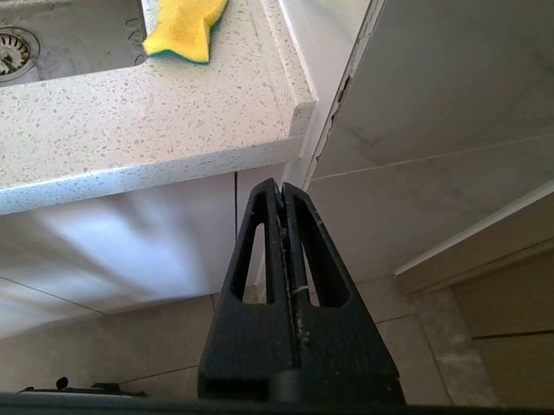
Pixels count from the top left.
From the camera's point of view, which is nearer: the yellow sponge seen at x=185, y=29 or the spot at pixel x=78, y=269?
the yellow sponge seen at x=185, y=29
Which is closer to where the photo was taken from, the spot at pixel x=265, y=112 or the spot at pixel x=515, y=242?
the spot at pixel x=265, y=112
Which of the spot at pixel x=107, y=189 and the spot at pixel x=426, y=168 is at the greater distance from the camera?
the spot at pixel x=426, y=168
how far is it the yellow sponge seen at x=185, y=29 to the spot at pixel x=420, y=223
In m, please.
0.545 m
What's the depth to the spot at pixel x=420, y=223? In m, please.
0.707 m
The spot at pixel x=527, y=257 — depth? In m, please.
0.852 m
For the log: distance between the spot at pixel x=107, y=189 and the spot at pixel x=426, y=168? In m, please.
0.335 m
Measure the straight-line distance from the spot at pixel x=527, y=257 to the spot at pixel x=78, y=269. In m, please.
0.906 m
